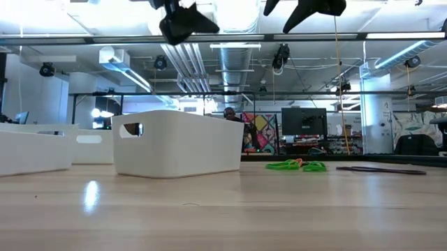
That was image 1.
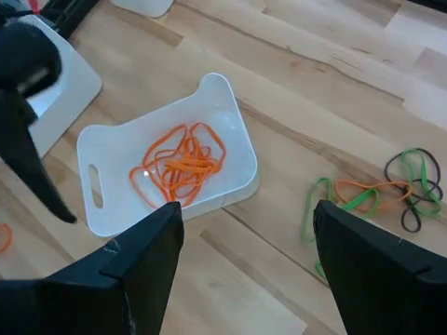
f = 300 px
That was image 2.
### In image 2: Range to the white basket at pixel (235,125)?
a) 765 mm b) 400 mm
b) 400 mm

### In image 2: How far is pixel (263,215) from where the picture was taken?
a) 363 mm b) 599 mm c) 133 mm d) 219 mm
a) 363 mm

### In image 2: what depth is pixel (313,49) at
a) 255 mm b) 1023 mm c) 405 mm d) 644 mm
c) 405 mm

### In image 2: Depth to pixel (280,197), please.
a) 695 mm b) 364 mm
b) 364 mm

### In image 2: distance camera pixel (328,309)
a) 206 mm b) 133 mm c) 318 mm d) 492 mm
c) 318 mm

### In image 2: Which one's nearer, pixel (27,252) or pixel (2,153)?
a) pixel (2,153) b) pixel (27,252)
a) pixel (2,153)

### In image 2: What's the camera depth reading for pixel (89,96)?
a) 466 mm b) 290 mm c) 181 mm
a) 466 mm

